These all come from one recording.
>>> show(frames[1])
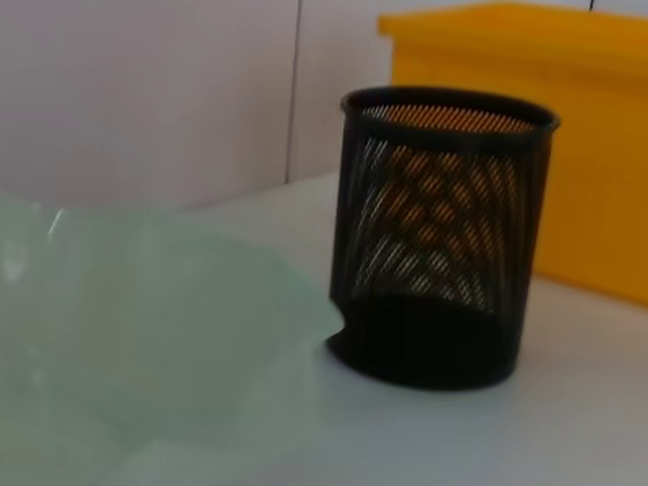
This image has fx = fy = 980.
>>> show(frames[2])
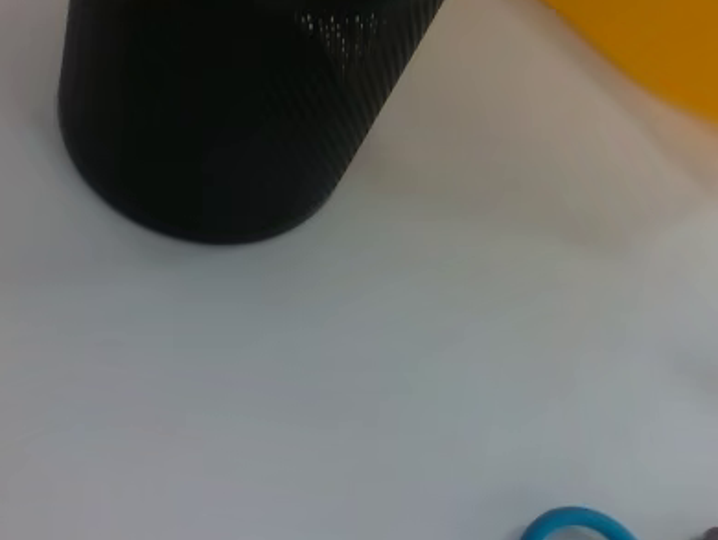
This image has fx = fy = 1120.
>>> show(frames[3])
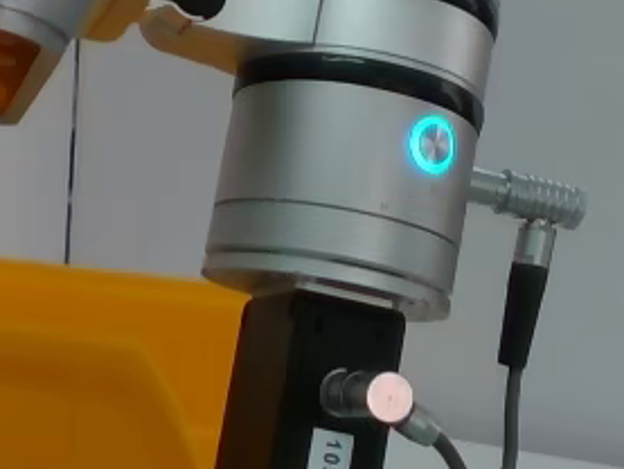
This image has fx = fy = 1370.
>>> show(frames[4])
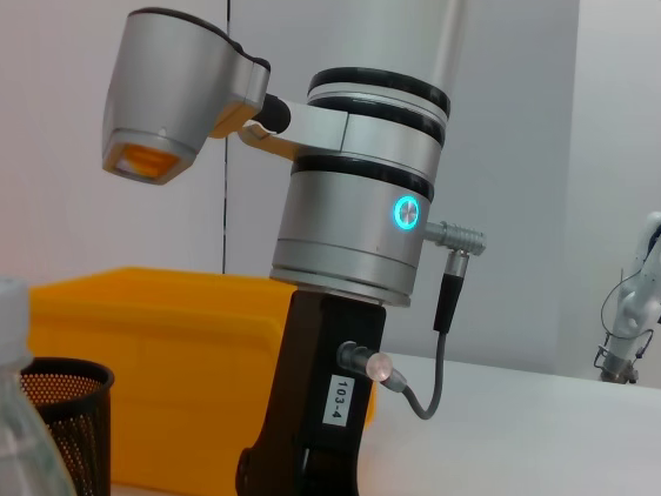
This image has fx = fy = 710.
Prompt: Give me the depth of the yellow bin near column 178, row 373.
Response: About 0.428 meters

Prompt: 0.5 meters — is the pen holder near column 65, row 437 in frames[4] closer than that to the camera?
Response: Yep

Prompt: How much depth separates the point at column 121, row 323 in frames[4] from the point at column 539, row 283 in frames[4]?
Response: About 0.353 meters

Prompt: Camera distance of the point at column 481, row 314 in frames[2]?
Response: About 0.299 meters

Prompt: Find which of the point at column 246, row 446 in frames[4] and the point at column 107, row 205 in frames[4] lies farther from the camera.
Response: The point at column 107, row 205 in frames[4]

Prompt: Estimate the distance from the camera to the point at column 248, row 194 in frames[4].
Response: About 0.885 meters

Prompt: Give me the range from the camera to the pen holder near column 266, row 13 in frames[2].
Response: About 0.202 meters

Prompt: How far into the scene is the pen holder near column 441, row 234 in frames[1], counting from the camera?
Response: About 0.365 meters

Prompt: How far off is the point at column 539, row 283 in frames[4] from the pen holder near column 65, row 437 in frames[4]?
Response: About 0.587 meters

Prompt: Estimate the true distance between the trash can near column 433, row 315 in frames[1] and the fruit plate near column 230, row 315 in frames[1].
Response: About 0.076 meters

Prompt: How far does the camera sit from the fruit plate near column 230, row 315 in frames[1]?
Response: About 0.362 meters

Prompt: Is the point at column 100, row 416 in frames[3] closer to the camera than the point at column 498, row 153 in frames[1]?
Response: Nope

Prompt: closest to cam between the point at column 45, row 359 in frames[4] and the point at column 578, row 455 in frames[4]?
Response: The point at column 45, row 359 in frames[4]

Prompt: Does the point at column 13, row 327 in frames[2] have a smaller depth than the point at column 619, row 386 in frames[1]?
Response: Yep

